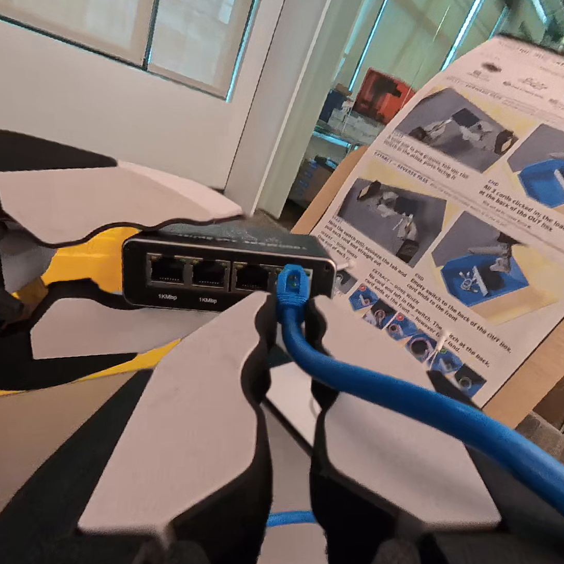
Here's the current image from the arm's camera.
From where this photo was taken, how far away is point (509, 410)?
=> 373 mm
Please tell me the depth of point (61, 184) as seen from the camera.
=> 160 mm
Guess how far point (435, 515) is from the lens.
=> 61 mm
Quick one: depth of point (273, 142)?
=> 3505 mm
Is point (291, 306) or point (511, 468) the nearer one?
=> point (511, 468)
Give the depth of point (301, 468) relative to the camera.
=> 470 mm
